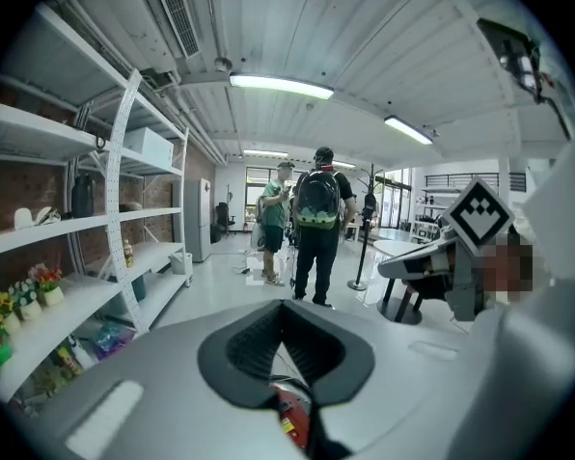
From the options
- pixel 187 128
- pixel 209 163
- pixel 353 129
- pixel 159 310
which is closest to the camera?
pixel 159 310

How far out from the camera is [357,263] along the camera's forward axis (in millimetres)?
2784

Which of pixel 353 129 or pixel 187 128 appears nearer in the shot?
pixel 187 128

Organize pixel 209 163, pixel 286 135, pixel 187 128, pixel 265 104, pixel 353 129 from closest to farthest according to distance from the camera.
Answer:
pixel 187 128 → pixel 265 104 → pixel 353 129 → pixel 286 135 → pixel 209 163

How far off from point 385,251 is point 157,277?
2445 millimetres

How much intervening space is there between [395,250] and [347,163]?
3640mm

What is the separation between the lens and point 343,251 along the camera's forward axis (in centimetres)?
361.8

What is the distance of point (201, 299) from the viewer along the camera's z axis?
1373mm

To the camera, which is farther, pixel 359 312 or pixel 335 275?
pixel 335 275

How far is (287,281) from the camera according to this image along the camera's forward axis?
1.997 meters

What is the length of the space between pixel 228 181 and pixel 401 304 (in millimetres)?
5214

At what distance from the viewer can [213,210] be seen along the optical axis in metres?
4.503

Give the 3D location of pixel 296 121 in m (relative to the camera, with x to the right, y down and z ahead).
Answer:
(0.194, -2.188, 2.577)

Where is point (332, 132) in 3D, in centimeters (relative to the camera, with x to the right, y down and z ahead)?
(100.1, -217.0, 285.0)

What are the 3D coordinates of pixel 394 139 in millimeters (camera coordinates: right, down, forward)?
(2393, -2049, 2578)

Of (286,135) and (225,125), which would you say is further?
(286,135)

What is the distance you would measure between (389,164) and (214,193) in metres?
5.839

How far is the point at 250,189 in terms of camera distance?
477.9 cm

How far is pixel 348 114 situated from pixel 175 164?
10.398 ft

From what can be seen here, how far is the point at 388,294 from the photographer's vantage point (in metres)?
1.460

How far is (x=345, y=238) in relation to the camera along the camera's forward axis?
4.779 m

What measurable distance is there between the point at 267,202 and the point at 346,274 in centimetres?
174.0

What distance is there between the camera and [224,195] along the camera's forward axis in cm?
465.7
